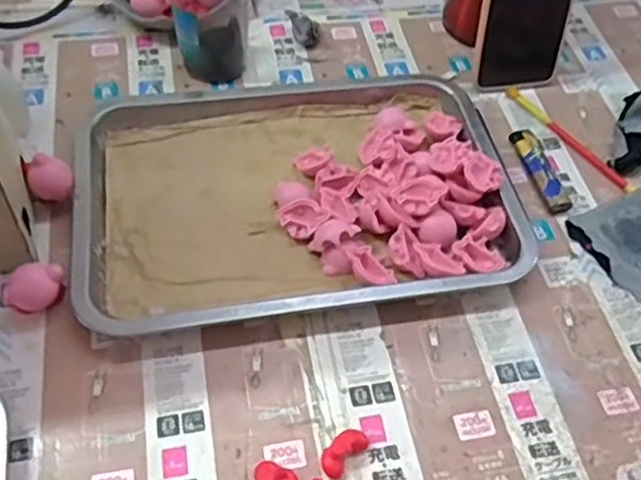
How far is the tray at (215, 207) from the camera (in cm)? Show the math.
Opposite edges: (70, 251), (517, 189)
True size parallel to the image plane ≈ 33.6 cm
Size in the image = sqrt((517 - 70)^2 + (251 - 189)^2) = 451 px
Focal length ≈ 670 px
Distance = focal length * true size / size in the image = 670 * 33.6 / 451 = 49.9 cm
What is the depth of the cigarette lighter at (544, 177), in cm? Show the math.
Opposite edges: (518, 130), (565, 212)
True size parallel to the image plane ≈ 7.4 cm
Size in the image = sqrt((565 - 518)^2 + (212 - 130)^2) = 95 px
Distance = focal length * true size / size in the image = 670 * 7.4 / 95 = 52.2 cm
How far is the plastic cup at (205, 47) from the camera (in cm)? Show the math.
Opposite edges: (224, 0), (224, 83)
True size parallel to the image plane ≈ 7.1 cm
Size in the image = 83 - 0 = 83 px
Distance = focal length * true size / size in the image = 670 * 7.1 / 83 = 57.3 cm
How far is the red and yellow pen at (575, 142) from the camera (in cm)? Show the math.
Opposite edges: (506, 88), (632, 191)
True size parallel to the image plane ≈ 13.4 cm
Size in the image = sqrt((632 - 506)^2 + (191 - 88)^2) = 163 px
Distance = focal length * true size / size in the image = 670 * 13.4 / 163 = 55.1 cm
